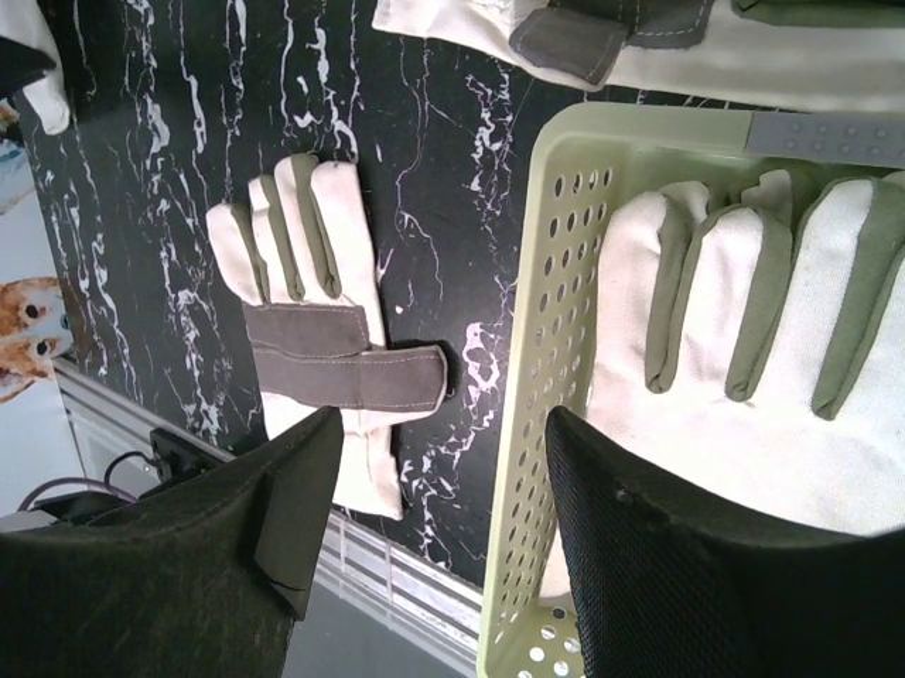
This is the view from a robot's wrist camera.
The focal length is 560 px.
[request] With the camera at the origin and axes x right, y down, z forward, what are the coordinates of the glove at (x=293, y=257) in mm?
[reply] [-107, -59, 372]
